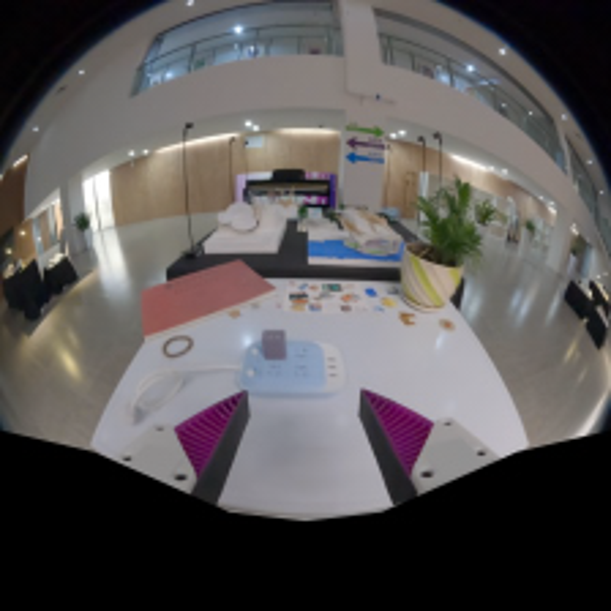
- How far does point (312, 405) lie from the point of view of this shot (centimetres)? Digits only.
= 36.2
- Point (238, 350) is how far from the camera (centimetres)? Digits only.
= 46.4
- Which is closer to the camera if you compare point (222, 372) and point (159, 255)?
= point (222, 372)
- Is point (358, 225) nearer to the camera than point (178, 148), or the other way round?
= point (358, 225)
- how far is point (238, 350) from point (467, 148) in real life
[centimetres] Digits only.
= 527.9
- What depth would a depth sensor at the camera report for point (467, 148) (centimetres)? Digits only.
= 303.2
- Now find how far point (312, 405) is from point (358, 225). [centimetres] Digits only.
= 79.0
